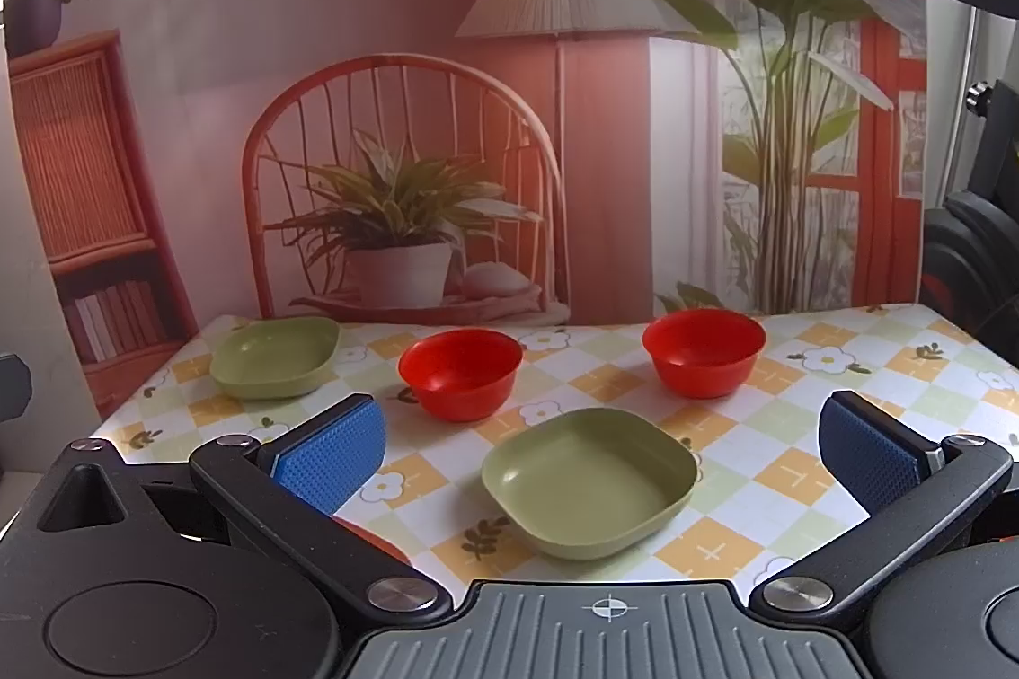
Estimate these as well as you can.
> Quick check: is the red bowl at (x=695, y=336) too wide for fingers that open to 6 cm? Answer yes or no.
yes
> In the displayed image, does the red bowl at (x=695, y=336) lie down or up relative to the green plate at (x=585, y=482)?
up
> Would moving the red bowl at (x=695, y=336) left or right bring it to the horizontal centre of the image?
left
